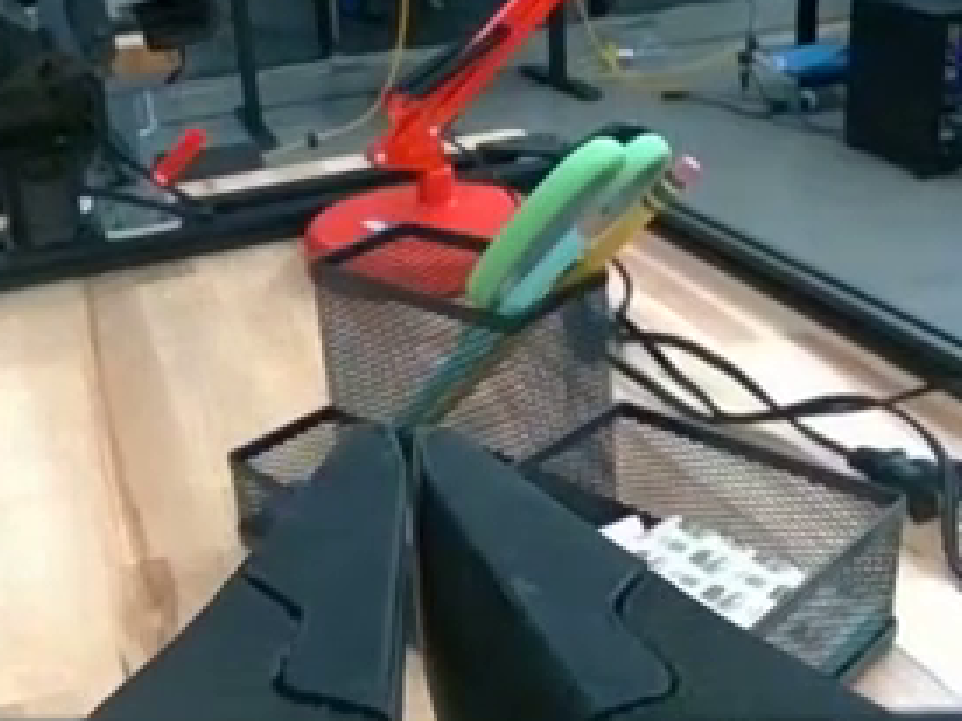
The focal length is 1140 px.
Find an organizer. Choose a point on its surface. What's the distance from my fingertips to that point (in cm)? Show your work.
Where the fingertips would meet: pixel (434, 467), depth ≈ 10.9 cm
Organizer: pixel (655, 463), depth ≈ 39.7 cm
Ahead = object depth − fingertip depth = 39.7 − 10.9 = 28.8 cm
Right of the fingertips ≈ 10.6 cm
Down from the fingertips ≈ 4.8 cm
Straight-line distance = √(ahead² + right² + down²) = √(28.8² + 10.6² + 4.8²) = 31.1 cm
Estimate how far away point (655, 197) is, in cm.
36.8
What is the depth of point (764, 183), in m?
3.464
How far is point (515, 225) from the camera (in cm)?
36.5
